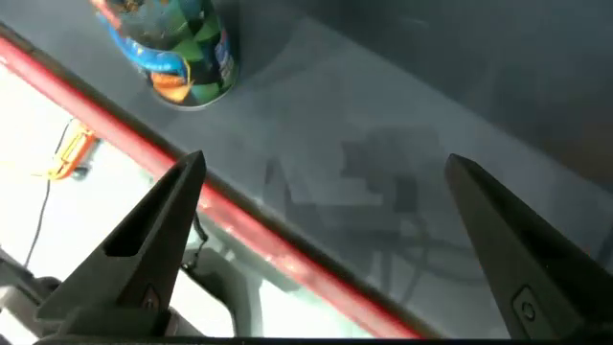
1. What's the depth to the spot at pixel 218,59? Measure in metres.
0.207m.
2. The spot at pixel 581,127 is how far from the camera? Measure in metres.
0.242m.
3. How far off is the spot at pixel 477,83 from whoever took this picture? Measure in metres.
0.251m.
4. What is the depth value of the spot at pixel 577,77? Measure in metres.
0.253m.
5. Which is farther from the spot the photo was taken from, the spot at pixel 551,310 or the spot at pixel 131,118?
The spot at pixel 131,118.
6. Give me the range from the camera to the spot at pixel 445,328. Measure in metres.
0.204m.
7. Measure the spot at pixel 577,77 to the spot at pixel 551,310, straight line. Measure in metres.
0.269m.
